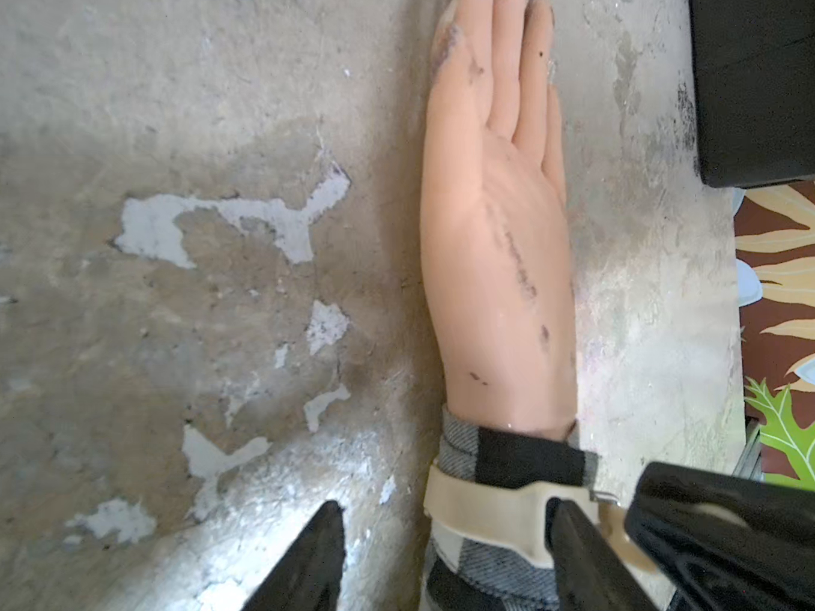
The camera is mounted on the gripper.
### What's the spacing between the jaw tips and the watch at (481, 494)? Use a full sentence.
The watch at (481, 494) lies roughly 30 mm from the fingertips.

